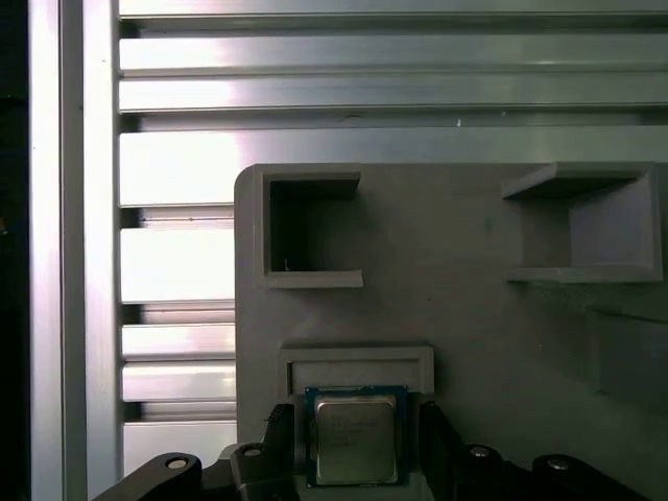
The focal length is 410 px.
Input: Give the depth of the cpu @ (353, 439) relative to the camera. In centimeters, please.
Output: 14.9 centimeters.
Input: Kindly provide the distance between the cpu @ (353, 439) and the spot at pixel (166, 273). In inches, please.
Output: 3.9 inches.
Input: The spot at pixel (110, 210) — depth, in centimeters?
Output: 17.0 centimeters.
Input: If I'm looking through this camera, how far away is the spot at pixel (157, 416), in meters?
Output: 0.170 meters.
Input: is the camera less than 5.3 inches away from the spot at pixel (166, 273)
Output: No.
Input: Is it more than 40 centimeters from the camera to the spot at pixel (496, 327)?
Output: No.
